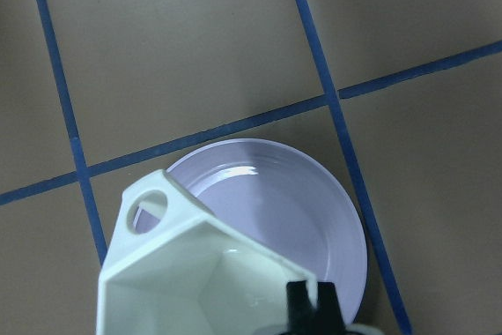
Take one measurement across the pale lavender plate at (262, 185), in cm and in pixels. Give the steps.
True size ≈ 16.5 cm
Edges: (211, 143), (366, 270)
Size in pixels = √((366 - 211)² + (270 - 143)²) = 200 px
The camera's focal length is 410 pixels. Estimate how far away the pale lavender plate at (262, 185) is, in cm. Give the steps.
Depth = focal length × true size / size in pixels = 410 × 16.5 / 200 = 33.8 cm
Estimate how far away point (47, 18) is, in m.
0.385
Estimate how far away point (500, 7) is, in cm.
36.1
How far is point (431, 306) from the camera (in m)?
0.349
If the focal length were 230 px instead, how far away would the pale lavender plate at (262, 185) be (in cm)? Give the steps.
Depth = focal length × true size / size in pixels = 230 × 16.5 / 200 = 19.0 cm
